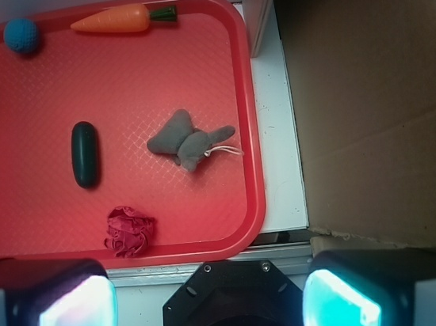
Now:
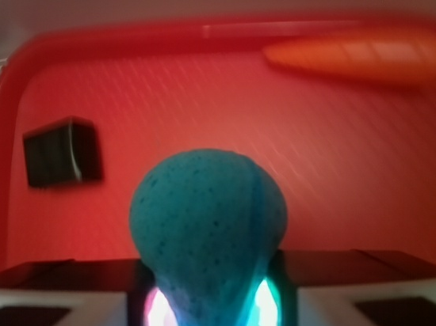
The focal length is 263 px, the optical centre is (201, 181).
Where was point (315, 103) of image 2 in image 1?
[93, 39]
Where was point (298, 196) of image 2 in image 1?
[89, 88]
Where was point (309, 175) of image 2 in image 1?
[94, 76]
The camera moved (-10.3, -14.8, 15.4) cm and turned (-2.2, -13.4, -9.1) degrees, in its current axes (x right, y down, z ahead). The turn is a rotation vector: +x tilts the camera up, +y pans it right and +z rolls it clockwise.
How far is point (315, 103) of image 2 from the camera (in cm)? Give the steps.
Same point in image 1: (93, 39)
Lens distortion: too large to triangulate
Depth by eye ≈ 16.9 cm
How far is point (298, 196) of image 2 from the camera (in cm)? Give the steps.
Same point in image 1: (89, 88)
Lens distortion: small
With the camera's turn undone = (89, 88) rotated by (2.2, 13.4, 9.1) degrees = (171, 71)
Parallax in x = 171 - 298 = -127 px
Pixels from centre = 171 - 201 = -30 px
Depth = (focal length × move right - pixels from centre × move ahead) / parallax = (263 × (-10.3) - (-30) × 15.4) / (-127) = (-2708.9 - (-462)) / (-127) = -2246.9 / (-127) = 17.7 cm
